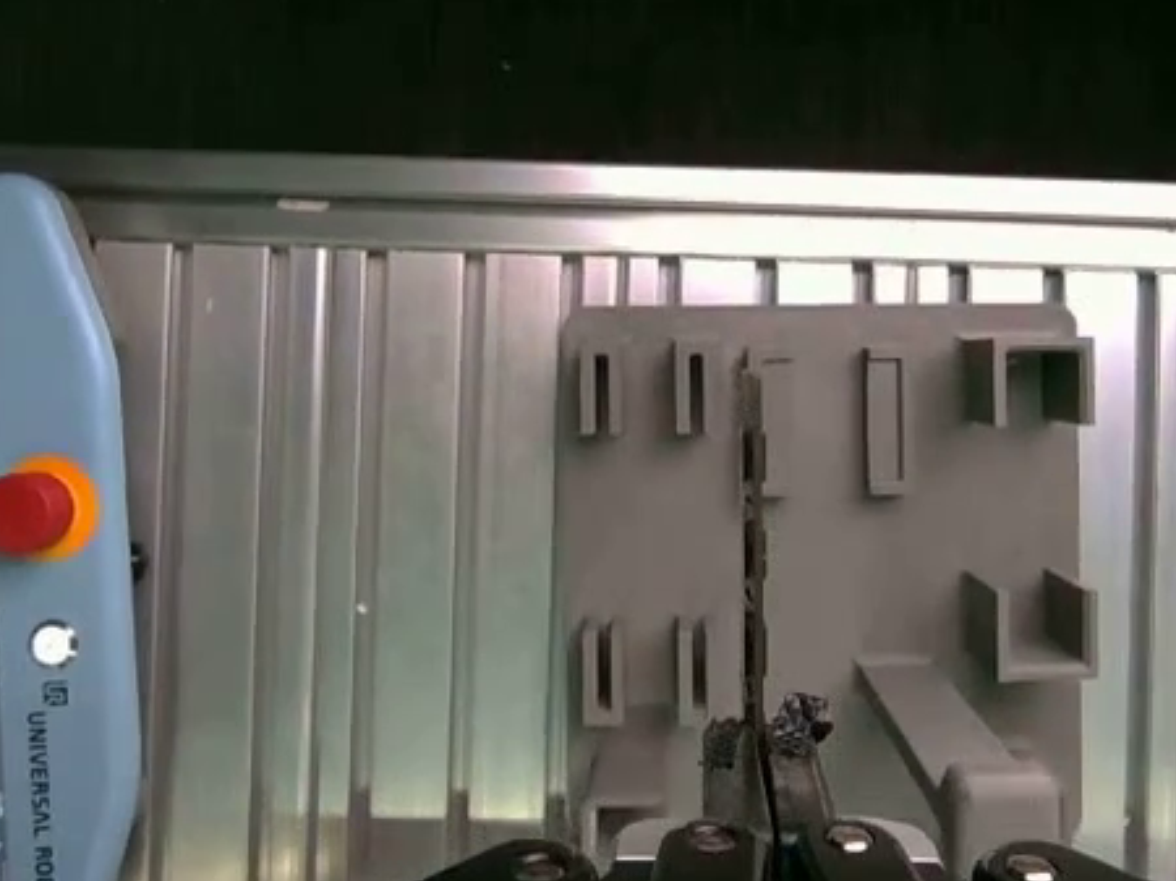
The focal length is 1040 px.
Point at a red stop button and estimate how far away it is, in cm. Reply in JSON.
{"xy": [24, 511], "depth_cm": 35.2}
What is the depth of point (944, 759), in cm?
31.3
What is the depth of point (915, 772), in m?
0.321
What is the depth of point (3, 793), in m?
0.373
